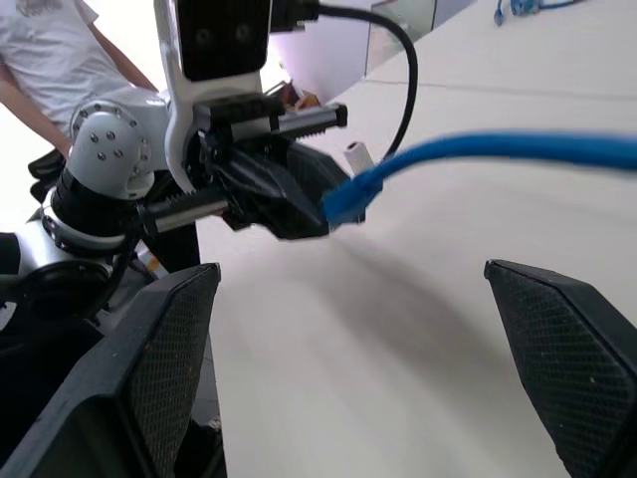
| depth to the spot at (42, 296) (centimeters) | 28.7 |
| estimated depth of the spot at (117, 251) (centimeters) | 31.2 |
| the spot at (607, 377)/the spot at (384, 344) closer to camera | spot at (607, 377) |
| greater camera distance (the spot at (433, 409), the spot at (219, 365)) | spot at (219, 365) |
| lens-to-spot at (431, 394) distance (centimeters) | 20.3 |
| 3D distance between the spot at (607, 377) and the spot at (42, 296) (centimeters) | 33.5 |
